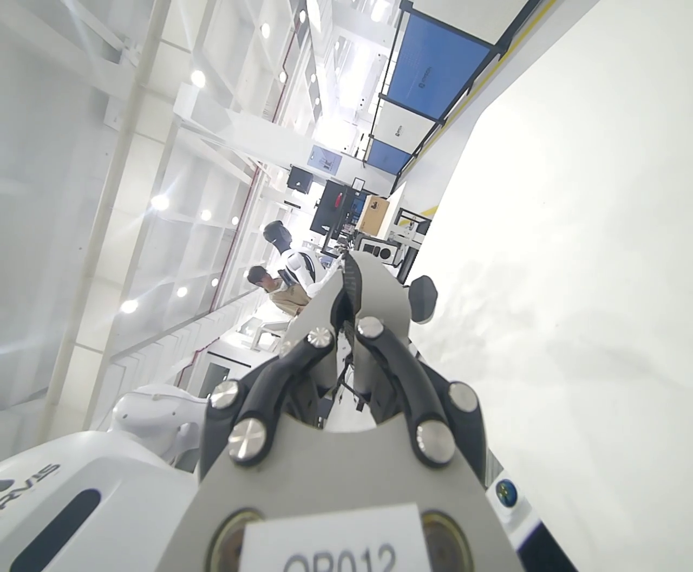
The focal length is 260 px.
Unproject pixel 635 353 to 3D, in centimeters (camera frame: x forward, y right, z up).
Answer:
(16.4, 19.2, -5.5)

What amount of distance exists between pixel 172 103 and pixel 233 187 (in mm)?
1850

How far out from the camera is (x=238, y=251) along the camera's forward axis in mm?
5691

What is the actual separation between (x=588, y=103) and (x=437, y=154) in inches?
138.12

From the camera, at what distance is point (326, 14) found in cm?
475.3

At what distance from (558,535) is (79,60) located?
4669 mm

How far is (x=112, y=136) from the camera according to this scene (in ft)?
10.366

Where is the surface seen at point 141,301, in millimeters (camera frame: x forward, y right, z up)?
(4084, -3566, -501)

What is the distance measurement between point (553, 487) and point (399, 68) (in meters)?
3.971

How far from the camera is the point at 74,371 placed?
349.7 cm

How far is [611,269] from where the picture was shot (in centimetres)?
20.0

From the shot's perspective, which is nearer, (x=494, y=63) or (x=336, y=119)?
(x=494, y=63)

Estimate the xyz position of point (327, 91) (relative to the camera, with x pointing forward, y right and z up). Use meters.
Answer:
(5.268, -0.495, 3.923)

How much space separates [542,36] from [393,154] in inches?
131.41

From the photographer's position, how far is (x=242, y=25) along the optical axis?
4077mm

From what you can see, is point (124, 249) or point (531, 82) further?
point (124, 249)

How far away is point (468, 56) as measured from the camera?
2.625 meters

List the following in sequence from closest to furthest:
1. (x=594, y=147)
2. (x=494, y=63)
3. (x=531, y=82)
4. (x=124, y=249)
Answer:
(x=594, y=147)
(x=531, y=82)
(x=494, y=63)
(x=124, y=249)

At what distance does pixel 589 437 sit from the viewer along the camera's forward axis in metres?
0.171

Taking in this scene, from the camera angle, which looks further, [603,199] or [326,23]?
[326,23]

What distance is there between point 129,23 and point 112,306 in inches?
142.87

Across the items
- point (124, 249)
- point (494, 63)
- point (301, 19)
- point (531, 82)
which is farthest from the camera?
point (301, 19)

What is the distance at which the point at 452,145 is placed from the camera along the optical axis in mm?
2889
